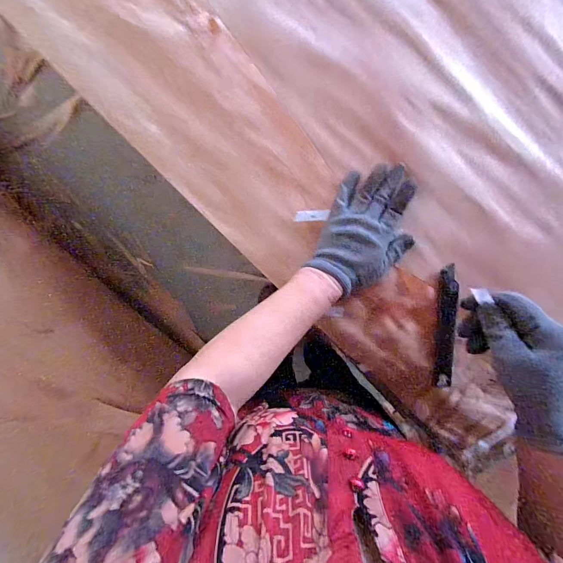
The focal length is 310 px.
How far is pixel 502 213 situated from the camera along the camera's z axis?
15.19 inches

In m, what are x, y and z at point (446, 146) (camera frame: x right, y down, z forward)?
(0.199, -0.164, 0.375)

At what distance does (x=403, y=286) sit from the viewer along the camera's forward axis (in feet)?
1.355

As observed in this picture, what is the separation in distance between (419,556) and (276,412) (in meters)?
0.142

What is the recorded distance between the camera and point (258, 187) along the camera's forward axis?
41.8 centimetres

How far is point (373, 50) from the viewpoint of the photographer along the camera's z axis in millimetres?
370

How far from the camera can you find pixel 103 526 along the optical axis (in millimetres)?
177

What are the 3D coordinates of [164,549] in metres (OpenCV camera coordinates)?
(-0.065, 0.149, 0.173)

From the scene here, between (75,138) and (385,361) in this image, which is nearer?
(385,361)

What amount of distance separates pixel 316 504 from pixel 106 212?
1455 millimetres

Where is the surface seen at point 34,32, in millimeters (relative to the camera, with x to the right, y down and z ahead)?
(-360, -363, 451)

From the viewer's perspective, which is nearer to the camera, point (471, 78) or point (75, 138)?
point (471, 78)

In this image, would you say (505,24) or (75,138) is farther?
(75,138)

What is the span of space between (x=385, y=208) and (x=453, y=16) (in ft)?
0.761

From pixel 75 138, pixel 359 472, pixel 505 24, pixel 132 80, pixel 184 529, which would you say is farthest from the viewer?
pixel 75 138

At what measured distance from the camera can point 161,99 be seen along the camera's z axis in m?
0.422

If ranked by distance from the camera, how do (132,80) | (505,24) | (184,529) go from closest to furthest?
(184,529)
(505,24)
(132,80)

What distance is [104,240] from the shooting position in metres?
1.299

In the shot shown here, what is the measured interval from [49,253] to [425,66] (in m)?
1.404

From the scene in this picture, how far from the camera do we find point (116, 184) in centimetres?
137.3

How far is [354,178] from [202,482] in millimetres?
353

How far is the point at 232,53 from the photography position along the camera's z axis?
1.284 ft

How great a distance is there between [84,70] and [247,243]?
0.338 m
